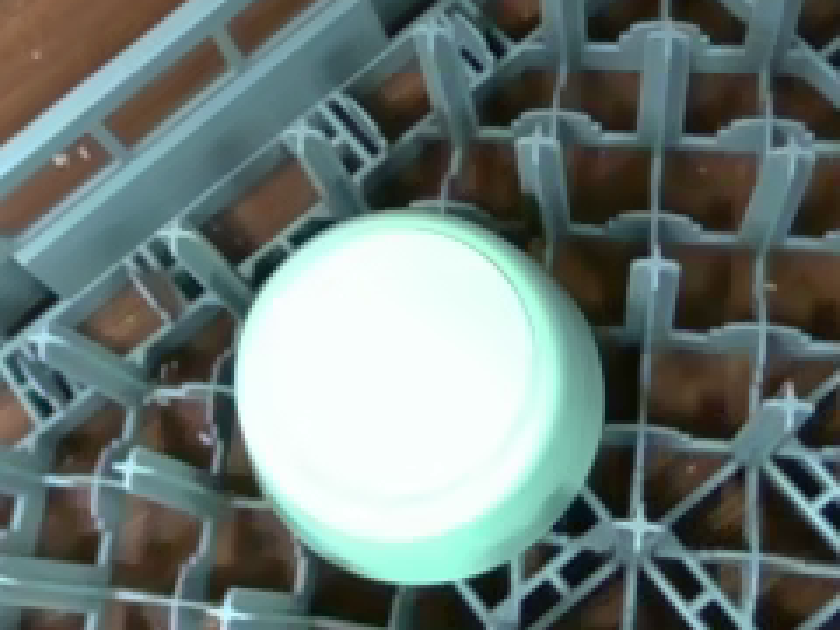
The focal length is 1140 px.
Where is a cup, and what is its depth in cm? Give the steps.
Location: (421, 365)
Endpoints: (284, 265), (546, 527)
Span in pixels = √((546 - 284)² + (527 - 265)²) = 371 px
Real span ≈ 11.1 cm
Depth = focal length · real span / span in pixels = 1140 · 11.1 / 371 = 34.1 cm
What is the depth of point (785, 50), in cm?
42.2
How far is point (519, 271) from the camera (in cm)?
33.3
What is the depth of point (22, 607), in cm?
41.5
